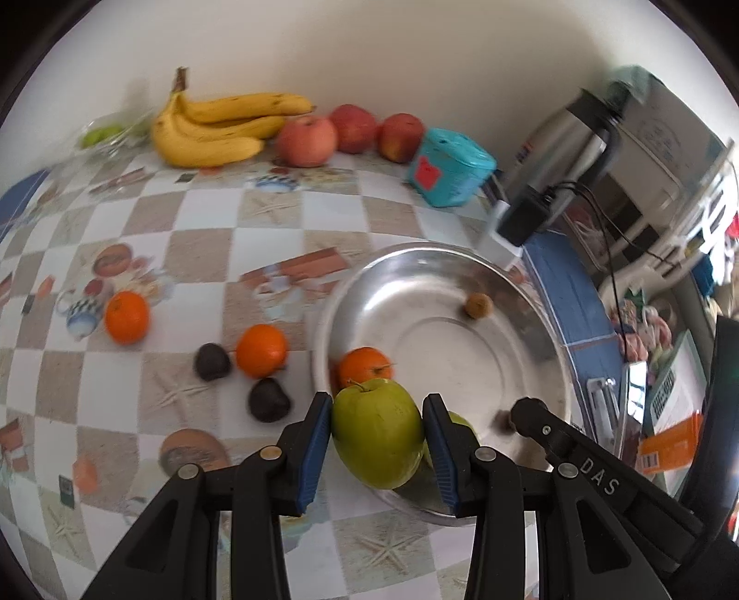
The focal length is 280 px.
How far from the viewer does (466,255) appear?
258 mm

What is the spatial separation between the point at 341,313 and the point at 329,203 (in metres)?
0.150

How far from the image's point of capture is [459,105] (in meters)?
0.367

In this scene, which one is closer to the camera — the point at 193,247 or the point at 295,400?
the point at 295,400

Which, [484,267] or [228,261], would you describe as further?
[484,267]

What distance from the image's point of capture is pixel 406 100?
0.355m

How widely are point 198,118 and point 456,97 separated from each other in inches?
15.89

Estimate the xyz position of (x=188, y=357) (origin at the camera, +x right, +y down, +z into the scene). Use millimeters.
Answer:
(-135, 24, 173)

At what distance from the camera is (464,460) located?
0.075 m

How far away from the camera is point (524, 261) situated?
1.148 ft

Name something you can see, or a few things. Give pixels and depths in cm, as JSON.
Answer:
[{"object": "worktop", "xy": [202, 258], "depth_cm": 21.0}, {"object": "green apple", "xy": [377, 431], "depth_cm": 10.0}]

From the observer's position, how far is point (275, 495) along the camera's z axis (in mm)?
64

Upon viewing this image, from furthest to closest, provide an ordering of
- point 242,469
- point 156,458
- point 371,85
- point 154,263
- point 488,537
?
1. point 371,85
2. point 154,263
3. point 156,458
4. point 242,469
5. point 488,537

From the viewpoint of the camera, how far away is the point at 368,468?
10.2 centimetres

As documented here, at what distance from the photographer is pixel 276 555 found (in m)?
0.043

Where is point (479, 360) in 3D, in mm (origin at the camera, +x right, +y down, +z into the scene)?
(96, 32, 246)

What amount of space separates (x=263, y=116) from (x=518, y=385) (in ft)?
1.446

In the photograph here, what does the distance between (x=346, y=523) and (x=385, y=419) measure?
111mm
